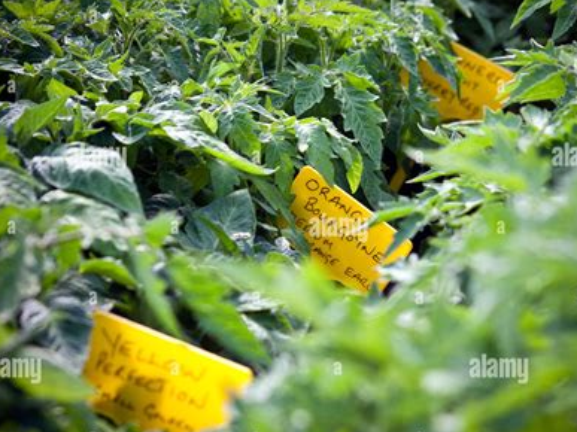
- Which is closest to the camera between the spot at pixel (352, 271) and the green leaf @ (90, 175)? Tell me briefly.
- Should be the green leaf @ (90, 175).
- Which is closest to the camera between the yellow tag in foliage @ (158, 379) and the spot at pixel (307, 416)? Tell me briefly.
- Should be the spot at pixel (307, 416).
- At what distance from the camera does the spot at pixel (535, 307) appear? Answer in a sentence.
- Its depth is about 77.7 cm.
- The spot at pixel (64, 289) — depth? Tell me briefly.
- Looks like 86.4 cm.
